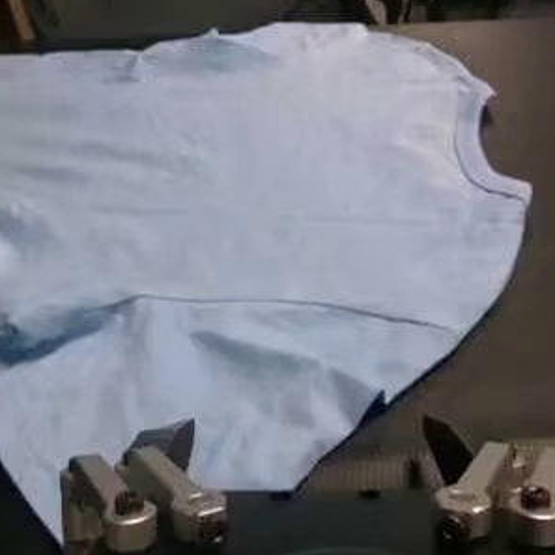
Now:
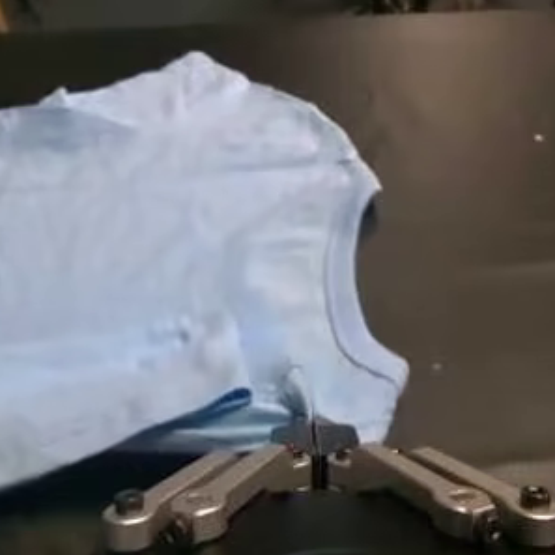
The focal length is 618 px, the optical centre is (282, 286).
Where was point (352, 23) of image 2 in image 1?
[409, 28]
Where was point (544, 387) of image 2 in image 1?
out of view
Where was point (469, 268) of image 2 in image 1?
out of view
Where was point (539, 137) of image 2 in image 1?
out of view
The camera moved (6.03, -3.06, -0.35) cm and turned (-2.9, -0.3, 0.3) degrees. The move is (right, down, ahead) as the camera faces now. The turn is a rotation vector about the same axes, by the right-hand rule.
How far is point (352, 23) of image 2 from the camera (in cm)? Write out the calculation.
Same point in image 1: (409, 28)
Lens distortion: small
Without the rotation = (409, 28) rotated by (2.9, 0.3, -0.3) degrees = (414, -11)
Parallax in x = 414 - 352 = 62 px
Pixels from centre = 414 - 282 = 132 px
Depth = (focal length * move right - pixels from centre * move ahead) / parallax = (618 * 6.03 - 132 * (-0.35)) / 62 = (3726.54 - (-46.2)) / 62 = 3772.74 / 62 = 60.9 cm
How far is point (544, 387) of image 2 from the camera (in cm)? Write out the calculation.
Same point in image 1: out of view, so can't triangulate
Estimated depth ≈ 27.5 cm
